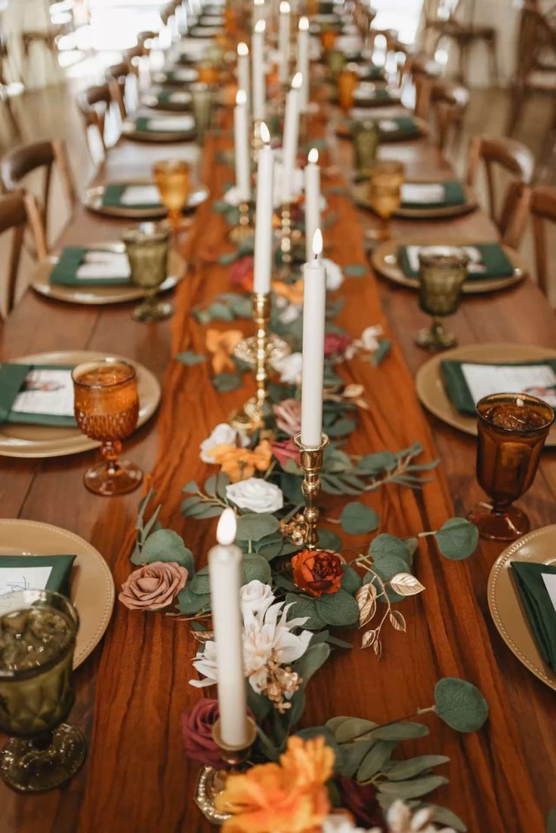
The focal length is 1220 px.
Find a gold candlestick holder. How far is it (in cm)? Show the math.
Position in the image: (260, 361)
Edge pixels: (250, 429), (267, 293)
Span in the image = √((267 − 250)² + (429 − 293)²) = 137 px
Actual span ≈ 19.8 cm
Distance = focal length × actual span ÷ span in the image = 1220 × 19.8 ÷ 137 = 176.3 cm
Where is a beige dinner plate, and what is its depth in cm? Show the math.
Position in the image: (469, 287)
Edge pixels: (371, 255), (526, 273)
Span in the image = √((526 − 371)² + (273 − 255)²) = 156 px
Actual span ≈ 29.8 cm
Distance = focal length × actual span ÷ span in the image = 1220 × 29.8 ÷ 156 = 233.1 cm
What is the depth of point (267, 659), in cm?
133.0
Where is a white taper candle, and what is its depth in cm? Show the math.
Position in the image: (228, 631)
Edge pixels: (223, 511), (233, 745)
Span in the image = √((233 − 223)² + (745 − 511)²) = 234 px
Actual span ≈ 21.8 cm
Distance = focal length × actual span ÷ span in the image = 1220 × 21.8 ÷ 234 = 113.7 cm
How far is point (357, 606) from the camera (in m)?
1.419
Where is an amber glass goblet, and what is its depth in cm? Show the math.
Position in the image: (109, 422)
Edge pixels: (102, 360), (115, 493)
Span in the image = √((115 − 102)² + (493 − 360)²) = 134 px
Actual span ≈ 18.1 cm
Distance = focal length × actual span ÷ span in the image = 1220 × 18.1 ÷ 134 = 164.8 cm
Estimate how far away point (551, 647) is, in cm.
140.7
